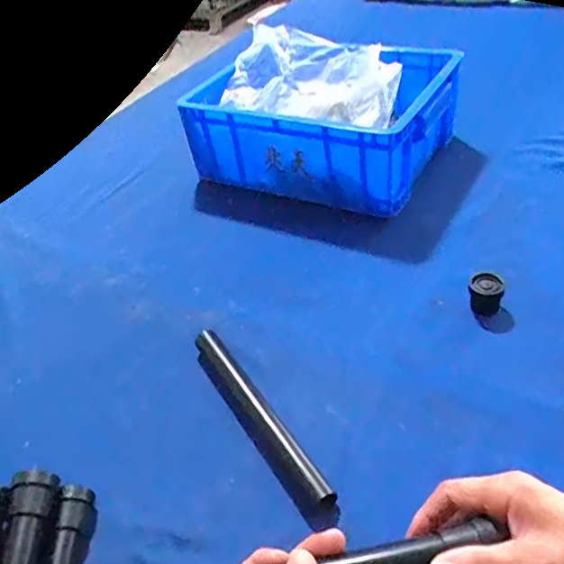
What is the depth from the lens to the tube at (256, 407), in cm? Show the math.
Opposite edges: (197, 336), (325, 505)
Real size parallel to the image plane ~ 19.6 cm
Size in the image = sqrt((325 - 197)**2 + (505 - 336)**2) = 212 px
Focal length ~ 550 px
Depth = focal length * real size / size in the image = 550 * 19.6 / 212 = 50.8 cm
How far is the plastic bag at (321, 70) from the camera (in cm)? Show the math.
Opposite edges: (234, 63), (399, 89)
Real size parallel to the image plane ~ 23.3 cm
Size in the image = sqrt((399 - 234)**2 + (89 - 63)**2) = 167 px
Depth = focal length * real size / size in the image = 550 * 23.3 / 167 = 76.7 cm
